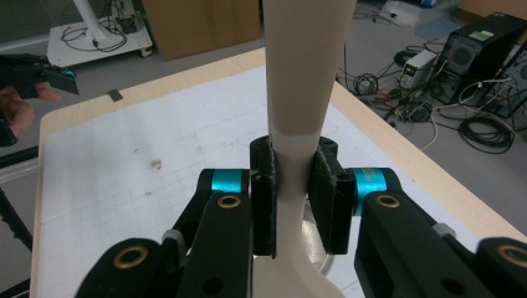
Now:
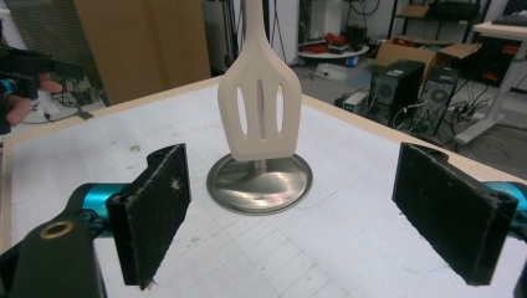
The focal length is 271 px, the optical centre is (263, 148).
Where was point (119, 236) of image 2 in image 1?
on the gripper
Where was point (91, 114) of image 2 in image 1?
[121, 95]
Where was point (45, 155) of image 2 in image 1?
[72, 158]
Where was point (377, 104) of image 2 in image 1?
[446, 71]
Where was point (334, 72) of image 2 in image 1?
[404, 14]
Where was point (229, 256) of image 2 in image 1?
out of view
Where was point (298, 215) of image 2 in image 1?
out of view
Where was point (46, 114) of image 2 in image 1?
[94, 41]
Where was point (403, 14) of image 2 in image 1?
out of view
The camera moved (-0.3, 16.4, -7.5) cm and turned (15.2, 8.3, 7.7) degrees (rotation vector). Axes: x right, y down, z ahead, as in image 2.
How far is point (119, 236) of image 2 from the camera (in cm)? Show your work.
Same point in image 1: it moves with the camera, so can't triangulate
Depth by eye ≈ 6.6 cm
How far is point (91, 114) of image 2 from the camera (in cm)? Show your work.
Same point in image 1: (121, 95)
Lens distortion: small
With the camera's turn undone = (121, 95) rotated by (-15.2, -8.3, -7.7) degrees = (66, 190)
Disparity in y = 190 − 114 = 76 px
Pixels from centre = 190 − 148 = 42 px
Depth = (focal length × move down − pixels from centre × move ahead) / disparity = (271 × 16.4 − 42 × (-7.5)) / 76 = (4444.4 − (-315)) / 76 = 4759.4 / 76 = 62.6 cm
